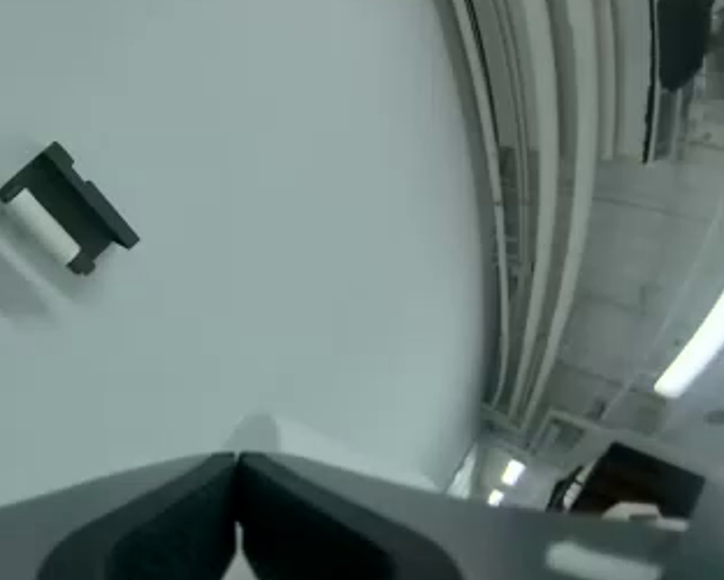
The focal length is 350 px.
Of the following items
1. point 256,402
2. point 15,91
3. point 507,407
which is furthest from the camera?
point 507,407

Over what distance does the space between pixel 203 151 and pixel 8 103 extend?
31.4cm

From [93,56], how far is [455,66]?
1.318m

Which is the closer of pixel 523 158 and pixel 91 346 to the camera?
pixel 91 346

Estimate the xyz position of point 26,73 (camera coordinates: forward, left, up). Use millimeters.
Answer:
(262, 402, 294)

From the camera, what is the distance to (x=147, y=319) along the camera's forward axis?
1.660ft

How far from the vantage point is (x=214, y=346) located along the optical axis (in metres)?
0.636

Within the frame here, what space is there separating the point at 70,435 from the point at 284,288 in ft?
1.696

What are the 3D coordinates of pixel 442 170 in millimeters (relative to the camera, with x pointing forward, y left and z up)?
(1269, -296, 415)

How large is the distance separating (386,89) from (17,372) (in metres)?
1.068

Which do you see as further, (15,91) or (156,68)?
(156,68)

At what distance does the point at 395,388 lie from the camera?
131.8 cm

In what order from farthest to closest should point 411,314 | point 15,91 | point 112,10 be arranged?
point 411,314 → point 112,10 → point 15,91

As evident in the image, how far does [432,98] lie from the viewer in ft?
3.776

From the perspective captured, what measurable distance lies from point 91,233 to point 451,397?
185.1 cm

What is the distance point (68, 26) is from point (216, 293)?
1.667 feet

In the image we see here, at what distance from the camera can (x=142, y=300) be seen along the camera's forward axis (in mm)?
492

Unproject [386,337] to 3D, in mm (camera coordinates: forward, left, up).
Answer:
(1164, -80, -151)

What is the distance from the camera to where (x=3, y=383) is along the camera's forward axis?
32.3 centimetres

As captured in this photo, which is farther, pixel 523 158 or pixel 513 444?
pixel 513 444

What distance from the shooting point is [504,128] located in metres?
1.585

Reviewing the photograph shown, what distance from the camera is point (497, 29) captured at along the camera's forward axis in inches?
50.56

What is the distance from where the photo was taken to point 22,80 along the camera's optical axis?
10.23 inches
